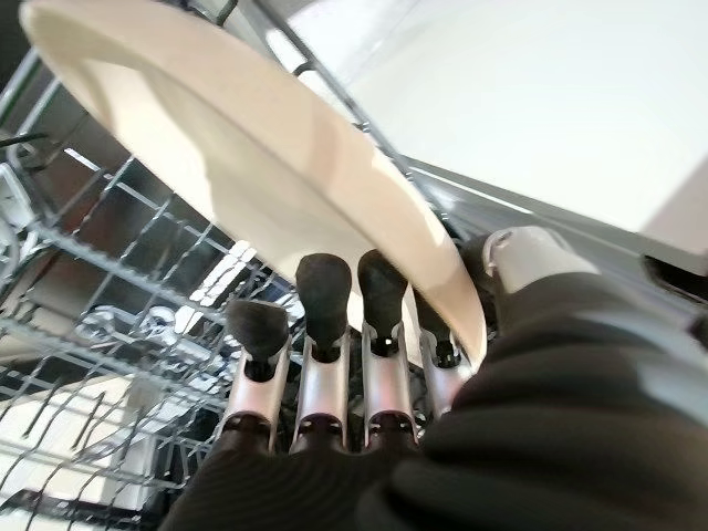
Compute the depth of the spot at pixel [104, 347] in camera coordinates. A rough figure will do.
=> 30 cm
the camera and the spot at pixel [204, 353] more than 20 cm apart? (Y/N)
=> Y
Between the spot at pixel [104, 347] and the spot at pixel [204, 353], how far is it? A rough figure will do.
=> 8 cm
